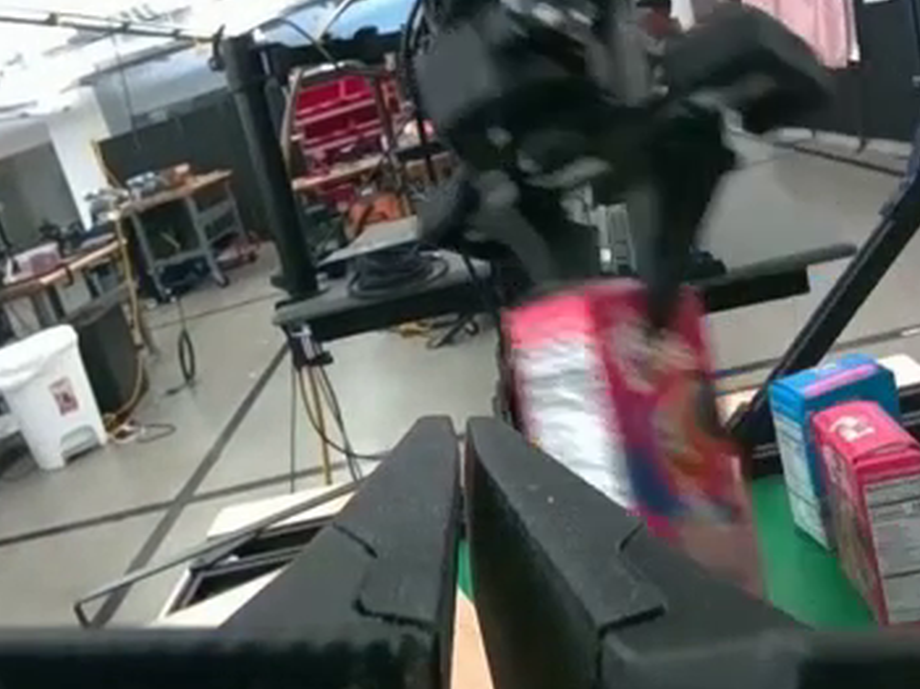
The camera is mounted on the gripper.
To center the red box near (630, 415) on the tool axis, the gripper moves 0.08 meters right and 0.09 meters down.
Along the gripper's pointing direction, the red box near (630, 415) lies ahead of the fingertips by 0.18 meters.
